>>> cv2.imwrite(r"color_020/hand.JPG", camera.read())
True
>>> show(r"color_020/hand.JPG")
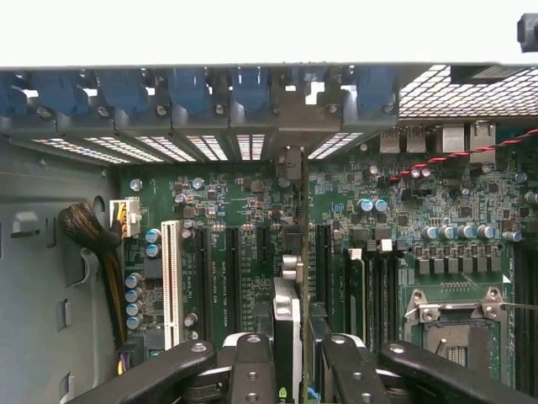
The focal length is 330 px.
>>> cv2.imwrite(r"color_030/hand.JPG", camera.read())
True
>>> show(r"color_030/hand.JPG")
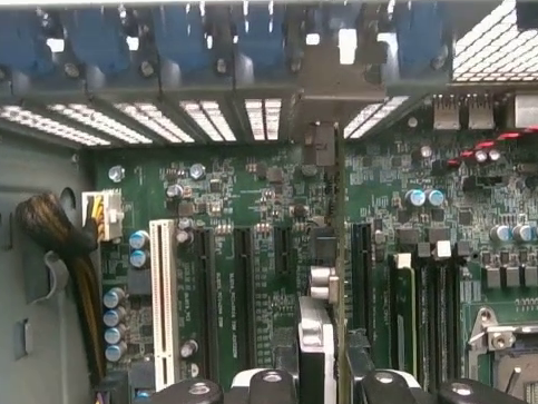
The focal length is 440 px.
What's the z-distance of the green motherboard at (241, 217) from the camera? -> 0.231 m
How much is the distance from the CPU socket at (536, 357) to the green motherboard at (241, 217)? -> 0.177 m
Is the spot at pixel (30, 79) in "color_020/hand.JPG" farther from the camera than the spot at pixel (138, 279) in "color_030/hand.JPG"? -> no
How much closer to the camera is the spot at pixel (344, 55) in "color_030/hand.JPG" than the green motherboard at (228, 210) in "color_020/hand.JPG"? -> 0.104 m
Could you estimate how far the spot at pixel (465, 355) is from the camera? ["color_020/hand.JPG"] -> 0.233 m
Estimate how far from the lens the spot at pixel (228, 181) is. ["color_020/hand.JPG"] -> 0.227 m
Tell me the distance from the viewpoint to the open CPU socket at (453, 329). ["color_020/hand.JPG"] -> 0.232 m
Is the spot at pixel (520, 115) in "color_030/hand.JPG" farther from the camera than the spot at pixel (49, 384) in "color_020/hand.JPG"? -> yes
